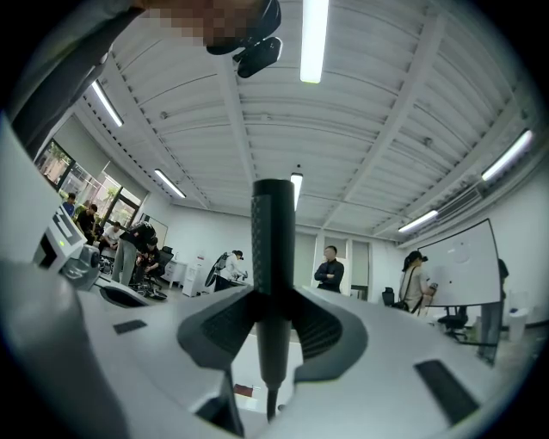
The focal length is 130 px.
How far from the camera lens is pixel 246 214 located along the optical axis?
382.8 centimetres

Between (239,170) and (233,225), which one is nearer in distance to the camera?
(239,170)

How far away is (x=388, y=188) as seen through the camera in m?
1.967

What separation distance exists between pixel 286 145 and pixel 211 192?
255.2 cm

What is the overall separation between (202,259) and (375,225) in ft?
16.413

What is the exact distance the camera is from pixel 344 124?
129.1cm

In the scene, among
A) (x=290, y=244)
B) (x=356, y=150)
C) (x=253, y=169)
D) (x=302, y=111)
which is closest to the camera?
(x=290, y=244)

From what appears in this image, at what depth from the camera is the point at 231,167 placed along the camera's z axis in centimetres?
240.6

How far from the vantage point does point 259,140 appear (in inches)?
70.15

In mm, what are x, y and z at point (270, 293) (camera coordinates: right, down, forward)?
(-3, 48, 78)

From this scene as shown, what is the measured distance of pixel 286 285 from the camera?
3.25 inches

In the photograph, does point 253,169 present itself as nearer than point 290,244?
No

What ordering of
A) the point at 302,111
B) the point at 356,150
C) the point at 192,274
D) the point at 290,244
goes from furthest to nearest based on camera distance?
the point at 192,274
the point at 356,150
the point at 302,111
the point at 290,244

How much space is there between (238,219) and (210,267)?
64.88 inches

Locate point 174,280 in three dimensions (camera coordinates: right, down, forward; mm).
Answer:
(-2757, 1656, 2861)

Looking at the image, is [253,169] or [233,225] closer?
[253,169]

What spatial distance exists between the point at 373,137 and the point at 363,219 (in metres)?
2.422

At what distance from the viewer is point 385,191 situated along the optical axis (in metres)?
2.054

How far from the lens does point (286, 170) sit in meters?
2.242

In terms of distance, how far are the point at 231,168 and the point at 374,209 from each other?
3.230 meters

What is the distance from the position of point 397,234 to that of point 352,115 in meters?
4.057

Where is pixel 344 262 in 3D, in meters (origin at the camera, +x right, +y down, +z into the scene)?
(2.060, 1.277, 3.436)

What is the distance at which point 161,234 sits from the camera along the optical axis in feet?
11.874
